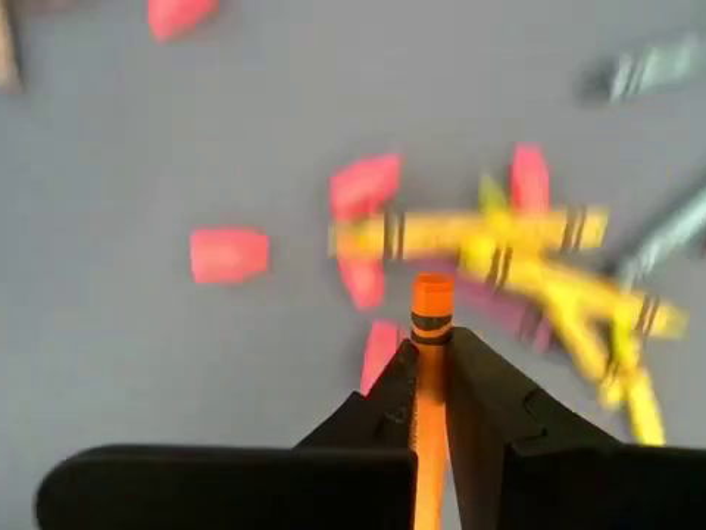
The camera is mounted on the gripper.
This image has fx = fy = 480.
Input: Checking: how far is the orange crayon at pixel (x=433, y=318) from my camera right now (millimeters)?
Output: 97 mm
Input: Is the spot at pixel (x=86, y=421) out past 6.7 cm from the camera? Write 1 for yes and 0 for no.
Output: 1
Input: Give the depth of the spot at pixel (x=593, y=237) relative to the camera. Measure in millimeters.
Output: 161 mm
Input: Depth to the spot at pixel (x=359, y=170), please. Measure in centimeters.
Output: 16.0 cm
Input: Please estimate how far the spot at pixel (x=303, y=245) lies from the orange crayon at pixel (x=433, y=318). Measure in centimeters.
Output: 8.0 cm
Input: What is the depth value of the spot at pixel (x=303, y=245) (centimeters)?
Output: 16.7 cm
